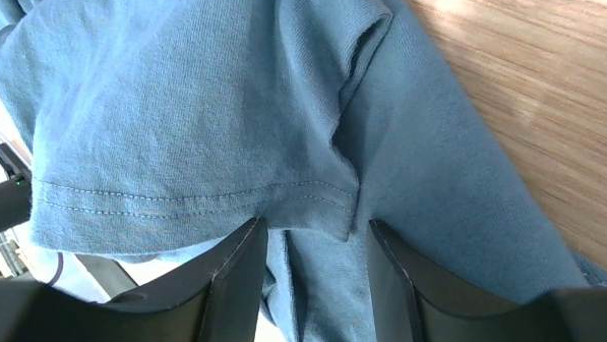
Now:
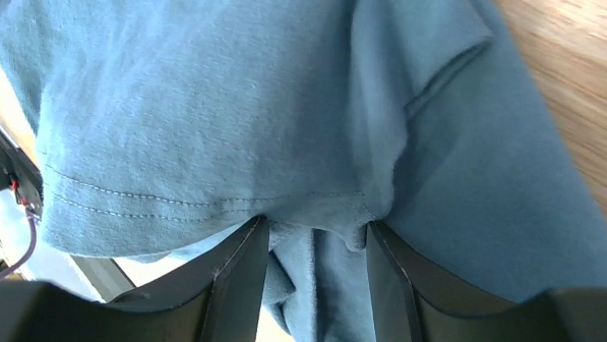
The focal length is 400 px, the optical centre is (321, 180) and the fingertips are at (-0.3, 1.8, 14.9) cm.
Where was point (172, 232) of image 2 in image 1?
[140, 229]
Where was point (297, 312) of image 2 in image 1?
[279, 303]
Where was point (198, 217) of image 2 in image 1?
[162, 213]
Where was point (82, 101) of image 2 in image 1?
[62, 118]
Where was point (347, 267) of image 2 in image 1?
[320, 255]
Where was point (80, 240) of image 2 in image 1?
[61, 237]
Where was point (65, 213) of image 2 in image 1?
[47, 214]
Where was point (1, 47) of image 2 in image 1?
out of view
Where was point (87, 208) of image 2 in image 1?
[65, 207]
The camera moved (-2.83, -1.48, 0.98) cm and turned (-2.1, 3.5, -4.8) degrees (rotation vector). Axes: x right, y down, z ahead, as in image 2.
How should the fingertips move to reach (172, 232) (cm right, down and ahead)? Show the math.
Same point in image 1: (140, 229)
Lens distortion: small
With the camera's turn undone = (140, 229) rotated by (2.1, -3.5, 4.8) degrees = (107, 199)
Disparity in x = 107 - 172 = -65 px
Pixels from centre = 107 - 321 = -214 px
Depth = (focal length * move right - pixels from centre * move ahead) / disparity = (400 * (-2.83) - (-214) * 0.98) / (-65) = (-1132 - (-209.72)) / (-65) = -922.28 / (-65) = 14.2 cm
Right of the camera = (x - centre x) * depth / focal length = (172 - 321) * 14.2 / 400 = -5.3 cm
Down from the camera = (y - centre y) * depth / focal length = (232 - 180) * 14.2 / 400 = 1.8 cm
Offset = (right, down, depth) - fingertips = (-5.3, 1.8, 14.2) - (-0.3, 1.8, 14.9) = (-5.0, 0.0, -0.7) cm
Would closing now pinch that exact spot? no
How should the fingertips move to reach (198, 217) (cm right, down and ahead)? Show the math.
Same point in image 1: (162, 213)
Lens distortion: small
With the camera's turn undone = (162, 213) rotated by (2.1, -3.5, 4.8) degrees = (132, 184)
Disparity in x = 132 - 198 = -66 px
Pixels from centre = 132 - 321 = -189 px
Depth = (focal length * move right - pixels from centre * move ahead) / disparity = (400 * (-2.83) - (-189) * 0.98) / (-66) = (-1132 - (-185.22)) / (-66) = -946.78 / (-66) = 14.3 cm
Right of the camera = (x - centre x) * depth / focal length = (198 - 321) * 14.3 / 400 = -4.4 cm
Down from the camera = (y - centre y) * depth / focal length = (217 - 180) * 14.3 / 400 = 1.3 cm
Offset = (right, down, depth) - fingertips = (-4.4, 1.3, 14.3) - (-0.3, 1.8, 14.9) = (-4.1, -0.5, -0.6) cm
Would closing now pinch that exact spot? maybe
